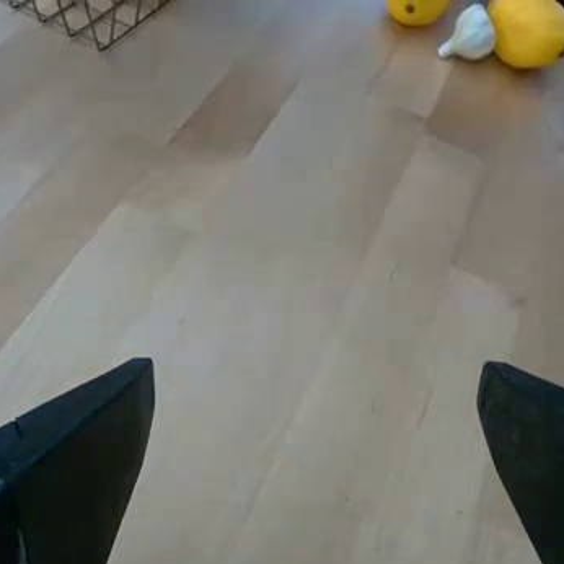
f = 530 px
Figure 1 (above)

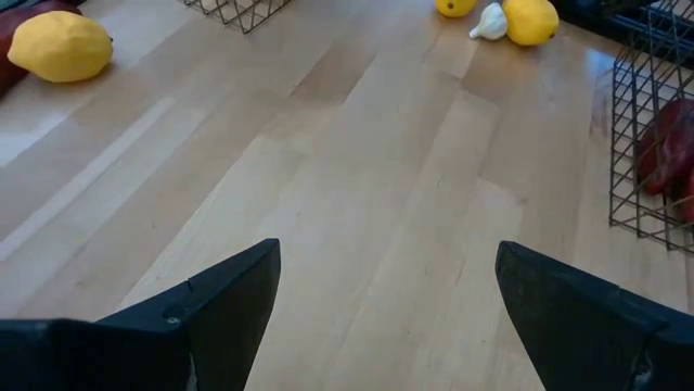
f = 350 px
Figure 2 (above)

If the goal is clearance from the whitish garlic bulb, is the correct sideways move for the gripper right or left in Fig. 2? Left
